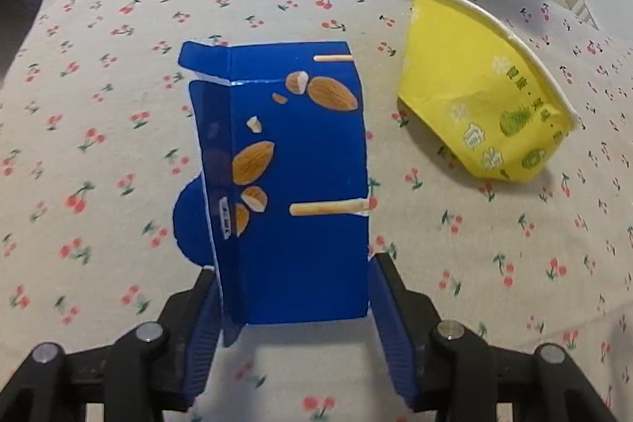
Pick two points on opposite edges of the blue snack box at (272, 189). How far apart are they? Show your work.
Real size ≈ 5.6 cm
Edge pixels: (202, 193), (368, 185)
Size in the image = √((368 − 202)² + (193 − 185)²) = 166 px
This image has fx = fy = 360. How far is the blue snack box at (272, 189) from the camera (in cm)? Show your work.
Depth = focal length × real size / size in the image = 360 × 5.6 / 166 = 12.1 cm
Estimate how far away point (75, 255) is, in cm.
15.1
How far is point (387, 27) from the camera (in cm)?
24.4
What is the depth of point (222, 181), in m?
0.113
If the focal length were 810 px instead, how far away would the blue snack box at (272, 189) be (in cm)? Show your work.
Depth = focal length × real size / size in the image = 810 × 5.6 / 166 = 27.3 cm
